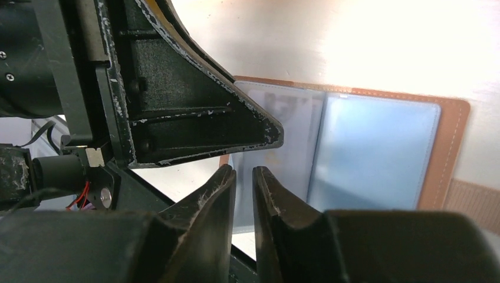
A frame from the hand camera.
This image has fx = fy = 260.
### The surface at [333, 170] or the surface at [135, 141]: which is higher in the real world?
The surface at [135, 141].

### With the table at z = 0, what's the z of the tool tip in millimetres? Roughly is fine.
53 mm.

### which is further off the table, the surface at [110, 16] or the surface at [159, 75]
The surface at [110, 16].

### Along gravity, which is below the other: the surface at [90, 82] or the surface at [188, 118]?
The surface at [188, 118].

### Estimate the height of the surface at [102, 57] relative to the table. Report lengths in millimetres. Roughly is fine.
120 mm.

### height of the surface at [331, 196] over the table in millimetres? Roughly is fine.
0 mm.

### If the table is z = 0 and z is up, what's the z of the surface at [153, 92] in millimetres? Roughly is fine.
98 mm.

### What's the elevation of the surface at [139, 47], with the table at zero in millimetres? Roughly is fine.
106 mm.

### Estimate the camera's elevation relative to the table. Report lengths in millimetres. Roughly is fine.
170 mm.

